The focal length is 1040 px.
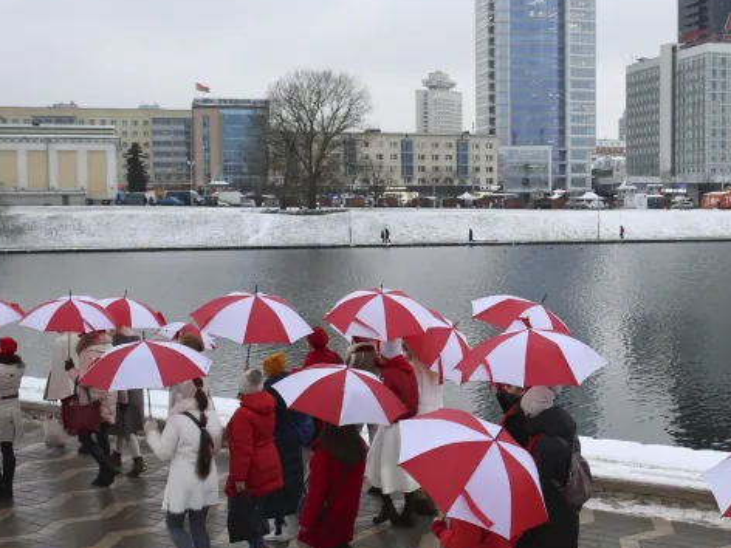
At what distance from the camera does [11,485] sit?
1054cm

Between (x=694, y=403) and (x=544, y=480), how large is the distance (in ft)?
44.2

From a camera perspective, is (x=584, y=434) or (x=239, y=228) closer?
(x=584, y=434)

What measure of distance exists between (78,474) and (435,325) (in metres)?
4.27

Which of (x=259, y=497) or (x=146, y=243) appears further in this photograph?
(x=146, y=243)

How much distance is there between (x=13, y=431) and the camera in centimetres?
1028

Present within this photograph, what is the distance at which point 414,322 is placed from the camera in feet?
30.8

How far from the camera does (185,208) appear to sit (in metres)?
81.1

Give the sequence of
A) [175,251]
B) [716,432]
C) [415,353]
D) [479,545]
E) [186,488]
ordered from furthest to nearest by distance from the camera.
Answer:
[175,251]
[716,432]
[415,353]
[186,488]
[479,545]

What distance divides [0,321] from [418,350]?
5570 mm

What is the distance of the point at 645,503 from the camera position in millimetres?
9119

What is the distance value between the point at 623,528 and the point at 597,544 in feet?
1.49

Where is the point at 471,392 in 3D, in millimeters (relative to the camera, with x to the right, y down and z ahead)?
(2015, 2250, 19606)

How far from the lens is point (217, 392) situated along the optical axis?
1936cm

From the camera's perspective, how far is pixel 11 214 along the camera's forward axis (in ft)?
243

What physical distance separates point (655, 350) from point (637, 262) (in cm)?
3108

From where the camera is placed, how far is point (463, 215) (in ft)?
261

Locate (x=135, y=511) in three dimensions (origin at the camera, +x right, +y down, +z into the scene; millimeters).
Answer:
(-2061, 2171, 9837)

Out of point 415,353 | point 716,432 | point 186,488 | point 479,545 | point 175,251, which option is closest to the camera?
point 479,545

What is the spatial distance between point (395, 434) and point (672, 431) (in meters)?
9.06

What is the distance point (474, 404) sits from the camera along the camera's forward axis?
18.6 m

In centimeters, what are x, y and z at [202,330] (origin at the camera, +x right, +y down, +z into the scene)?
(-151, 54, 1010)
